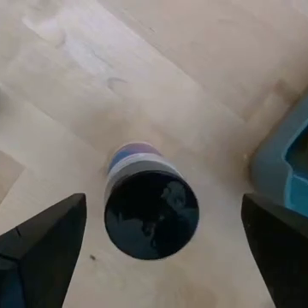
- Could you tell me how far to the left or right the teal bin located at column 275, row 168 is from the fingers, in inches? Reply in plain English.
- Lining my fingers up with the teal bin located at column 275, row 168 takes a sideways move of 3.3 in right.
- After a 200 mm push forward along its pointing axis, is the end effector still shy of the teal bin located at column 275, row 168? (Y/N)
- N
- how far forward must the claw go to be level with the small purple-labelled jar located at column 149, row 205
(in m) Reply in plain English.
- Only counting the approach direction, the small purple-labelled jar located at column 149, row 205 is forward of the fingertip plane by 0.008 m.
